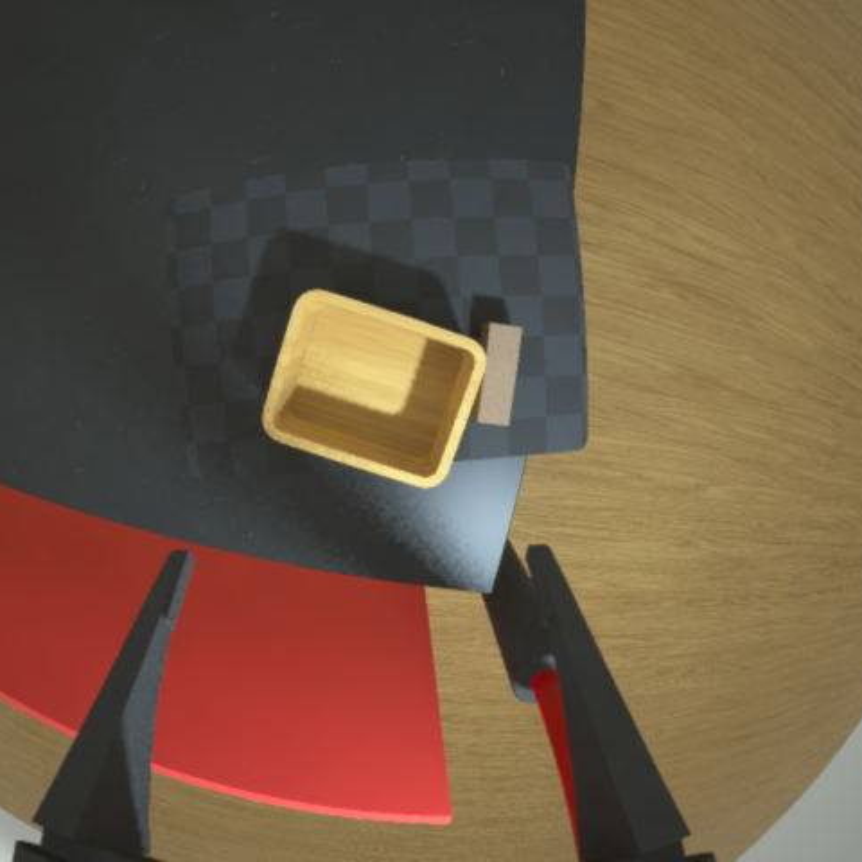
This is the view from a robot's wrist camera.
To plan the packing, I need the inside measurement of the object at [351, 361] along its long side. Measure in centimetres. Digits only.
14.6
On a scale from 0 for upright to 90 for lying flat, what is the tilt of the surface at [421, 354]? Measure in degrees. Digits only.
90
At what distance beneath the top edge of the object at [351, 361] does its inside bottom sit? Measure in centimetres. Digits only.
6.8
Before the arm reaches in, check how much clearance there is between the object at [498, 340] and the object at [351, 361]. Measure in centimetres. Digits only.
0.8
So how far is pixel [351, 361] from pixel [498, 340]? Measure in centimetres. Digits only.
14.0
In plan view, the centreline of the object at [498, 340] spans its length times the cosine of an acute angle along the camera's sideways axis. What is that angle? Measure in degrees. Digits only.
83
